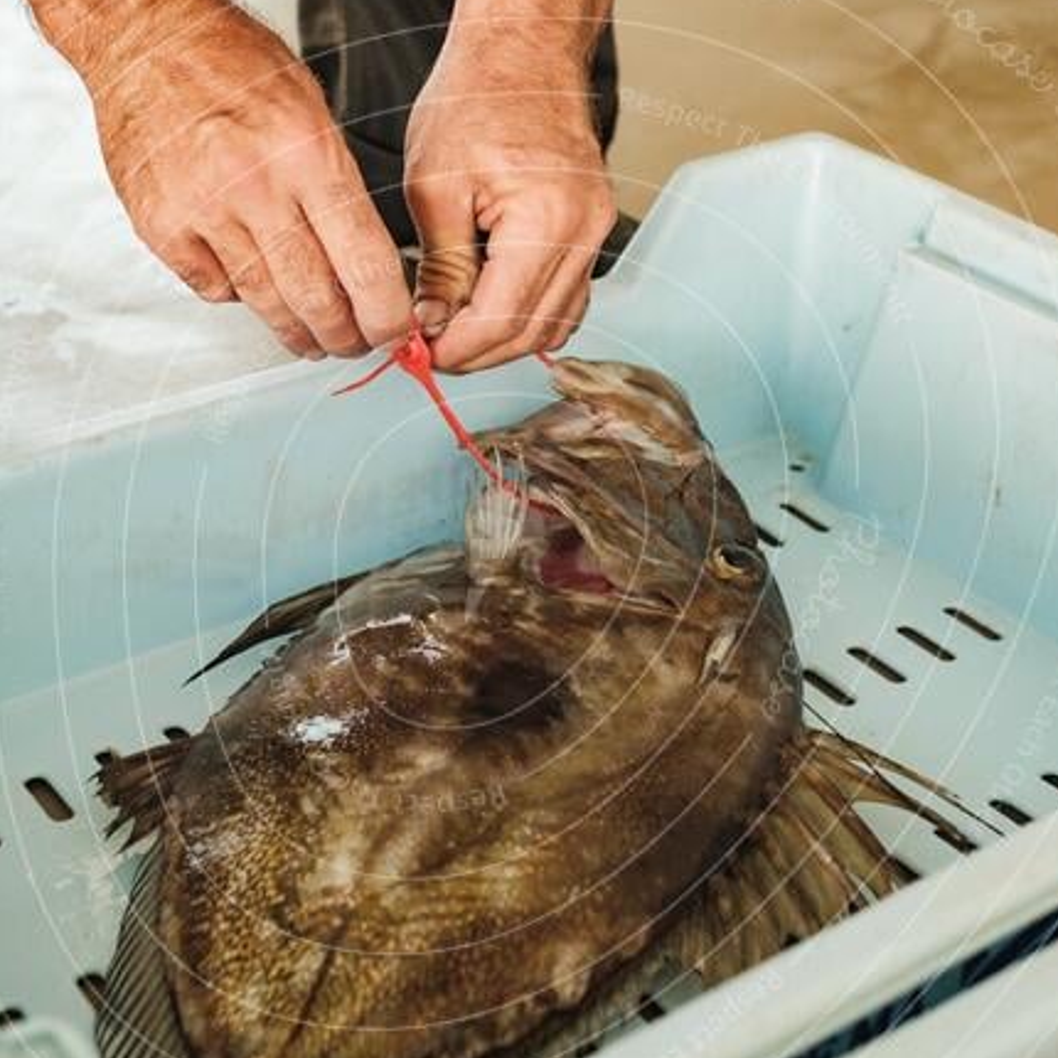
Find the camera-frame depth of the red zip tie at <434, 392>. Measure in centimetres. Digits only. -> 104
